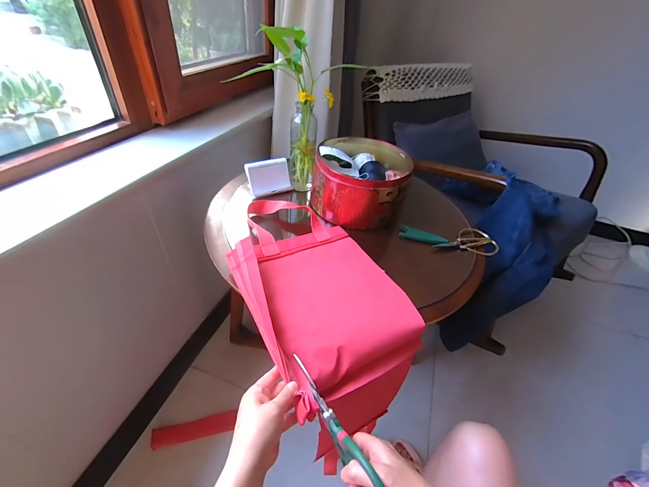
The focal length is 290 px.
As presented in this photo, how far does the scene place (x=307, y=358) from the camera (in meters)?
0.40

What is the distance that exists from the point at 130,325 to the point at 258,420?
637mm

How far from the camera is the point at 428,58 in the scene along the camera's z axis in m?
1.62

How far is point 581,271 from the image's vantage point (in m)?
1.57

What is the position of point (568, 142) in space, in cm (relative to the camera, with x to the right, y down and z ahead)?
(96.3, -40.0, 115.9)

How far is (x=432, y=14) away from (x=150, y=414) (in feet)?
6.73

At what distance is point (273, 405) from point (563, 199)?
1.26 metres

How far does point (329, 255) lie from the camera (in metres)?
0.54

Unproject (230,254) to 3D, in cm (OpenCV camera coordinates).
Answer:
(-15.6, 1.9, 48.9)

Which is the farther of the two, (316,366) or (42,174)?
(42,174)

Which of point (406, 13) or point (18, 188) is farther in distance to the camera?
point (406, 13)

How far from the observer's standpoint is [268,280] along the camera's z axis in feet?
1.53

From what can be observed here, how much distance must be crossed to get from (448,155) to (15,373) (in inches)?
57.80

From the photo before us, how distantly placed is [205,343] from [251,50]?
1.05m

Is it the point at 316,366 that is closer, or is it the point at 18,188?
the point at 316,366

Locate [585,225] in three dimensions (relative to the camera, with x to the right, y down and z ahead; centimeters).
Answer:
(101.6, -7.2, 114.3)

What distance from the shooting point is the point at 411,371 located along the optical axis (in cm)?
99.3

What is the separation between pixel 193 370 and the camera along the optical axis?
0.92 m

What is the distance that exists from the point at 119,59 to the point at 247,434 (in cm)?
74.5

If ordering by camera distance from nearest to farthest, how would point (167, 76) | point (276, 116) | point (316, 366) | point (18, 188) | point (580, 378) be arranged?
point (316, 366) → point (18, 188) → point (167, 76) → point (276, 116) → point (580, 378)

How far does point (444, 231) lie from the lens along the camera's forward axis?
2.224ft

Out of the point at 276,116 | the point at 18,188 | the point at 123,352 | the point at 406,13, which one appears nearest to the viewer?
the point at 18,188

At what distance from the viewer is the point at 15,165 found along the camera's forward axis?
1.644ft
